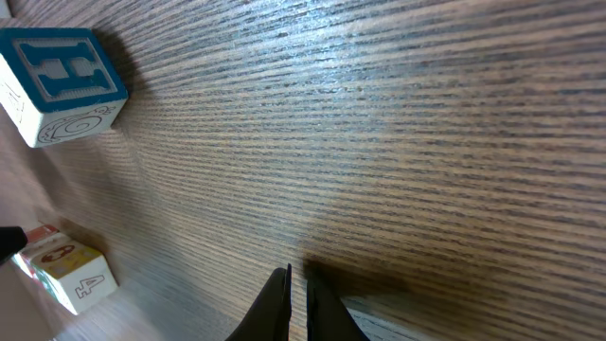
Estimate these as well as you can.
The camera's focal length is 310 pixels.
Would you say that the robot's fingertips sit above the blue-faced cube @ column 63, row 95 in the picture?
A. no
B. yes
A
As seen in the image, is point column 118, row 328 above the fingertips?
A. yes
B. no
B
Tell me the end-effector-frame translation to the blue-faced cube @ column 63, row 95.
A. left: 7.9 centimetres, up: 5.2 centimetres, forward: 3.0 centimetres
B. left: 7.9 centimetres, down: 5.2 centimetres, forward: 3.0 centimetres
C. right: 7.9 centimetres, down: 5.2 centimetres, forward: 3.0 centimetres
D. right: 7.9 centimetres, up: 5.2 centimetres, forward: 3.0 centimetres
A
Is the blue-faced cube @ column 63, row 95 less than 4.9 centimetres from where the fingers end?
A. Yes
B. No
B
